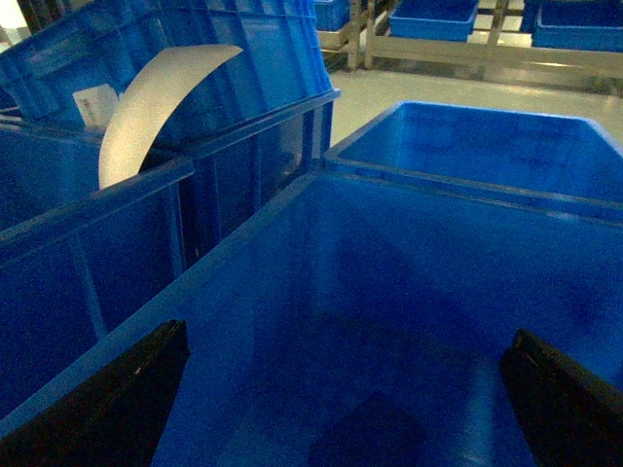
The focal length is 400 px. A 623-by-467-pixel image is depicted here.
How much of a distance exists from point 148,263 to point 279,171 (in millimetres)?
307

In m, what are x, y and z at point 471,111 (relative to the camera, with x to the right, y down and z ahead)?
(0.262, -0.227, 0.672)

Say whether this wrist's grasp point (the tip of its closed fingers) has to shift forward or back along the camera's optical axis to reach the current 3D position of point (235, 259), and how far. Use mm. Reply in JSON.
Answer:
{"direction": "forward", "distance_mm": 141}

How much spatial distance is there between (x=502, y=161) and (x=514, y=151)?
2.5 cm

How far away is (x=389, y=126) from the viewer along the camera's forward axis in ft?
2.072

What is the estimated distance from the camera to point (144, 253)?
352 millimetres

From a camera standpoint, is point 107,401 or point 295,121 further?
point 295,121

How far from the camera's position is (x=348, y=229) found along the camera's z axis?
0.380m

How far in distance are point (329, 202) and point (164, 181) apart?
15.0 centimetres

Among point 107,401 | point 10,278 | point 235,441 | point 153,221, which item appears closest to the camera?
point 107,401

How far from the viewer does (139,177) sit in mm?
330

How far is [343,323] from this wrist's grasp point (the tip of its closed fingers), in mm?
323

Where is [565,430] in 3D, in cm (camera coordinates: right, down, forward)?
(5.1, 3.9, 8.0)

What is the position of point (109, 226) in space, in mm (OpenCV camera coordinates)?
(-164, -13, 304)

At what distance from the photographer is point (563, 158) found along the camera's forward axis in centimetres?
64.2

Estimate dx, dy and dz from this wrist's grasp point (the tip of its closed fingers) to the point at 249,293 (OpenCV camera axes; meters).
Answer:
(-0.057, 0.013, 0.170)

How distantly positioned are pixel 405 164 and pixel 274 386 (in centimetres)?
54.0

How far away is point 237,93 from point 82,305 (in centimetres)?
30.9

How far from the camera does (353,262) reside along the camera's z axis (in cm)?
39.6

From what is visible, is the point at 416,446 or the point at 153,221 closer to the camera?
the point at 416,446

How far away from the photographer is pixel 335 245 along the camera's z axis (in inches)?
15.41

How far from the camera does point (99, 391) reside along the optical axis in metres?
0.072

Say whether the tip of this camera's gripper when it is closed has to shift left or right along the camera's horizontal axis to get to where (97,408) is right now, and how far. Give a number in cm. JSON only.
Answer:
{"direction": "left", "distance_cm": 4.8}

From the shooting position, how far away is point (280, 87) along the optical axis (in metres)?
0.578

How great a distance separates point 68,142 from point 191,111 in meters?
0.136

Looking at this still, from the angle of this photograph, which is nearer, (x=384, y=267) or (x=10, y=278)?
(x=10, y=278)

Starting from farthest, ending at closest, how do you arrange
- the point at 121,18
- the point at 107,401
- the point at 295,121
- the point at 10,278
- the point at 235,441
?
the point at 295,121
the point at 121,18
the point at 235,441
the point at 10,278
the point at 107,401
